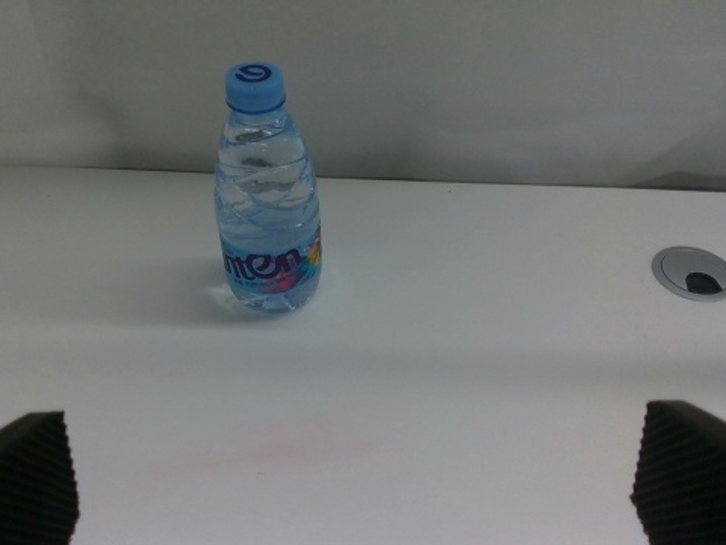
**Question:** quick one: wrist camera frame, up or down for the fingers to point at the blue cap @ (254, 77)
**Answer:** up

**Question:** Along the approach axis only, how far from the fingertips to the blue cap @ (254, 77) in centimetres?
**Answer:** 28

**Question:** quick check: the blue cap @ (254, 77) left or right of the tool tip
**Answer:** left

**Question:** Checking alignment with the small round grey grommet @ (691, 271): does the arm go left or right?
**Answer:** right

**Question:** Is the target, the bottle @ (265, 196), left or right of where the fingers are?
**Answer:** left

**Question:** Robot, how far forward along the tool axis is the small round grey grommet @ (691, 271) from your fingertips in centimetres?
**Answer:** 36

